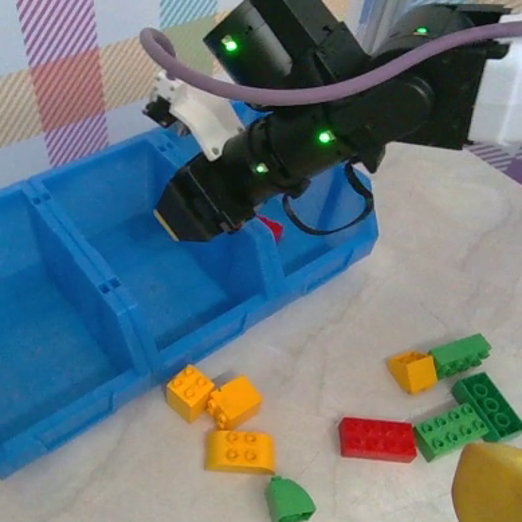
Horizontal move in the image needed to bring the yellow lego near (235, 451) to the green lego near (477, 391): right.
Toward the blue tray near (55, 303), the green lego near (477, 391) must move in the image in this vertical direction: up.
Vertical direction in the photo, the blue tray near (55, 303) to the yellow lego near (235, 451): down.
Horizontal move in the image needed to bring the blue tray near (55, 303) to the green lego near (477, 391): right.
